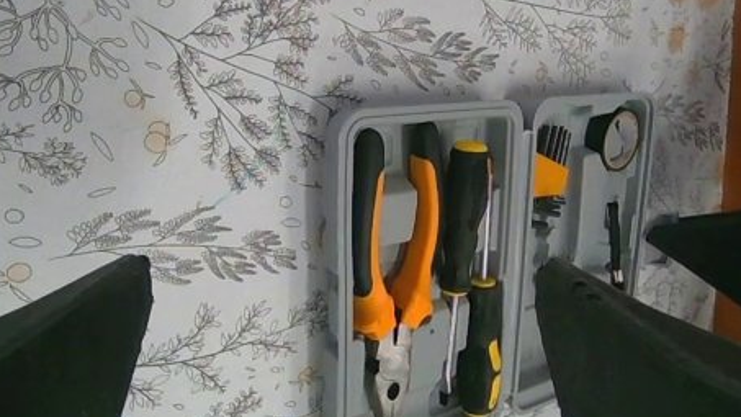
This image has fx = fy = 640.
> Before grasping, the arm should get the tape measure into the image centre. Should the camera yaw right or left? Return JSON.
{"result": "right"}
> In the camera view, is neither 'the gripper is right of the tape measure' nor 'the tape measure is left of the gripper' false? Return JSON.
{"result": "no"}
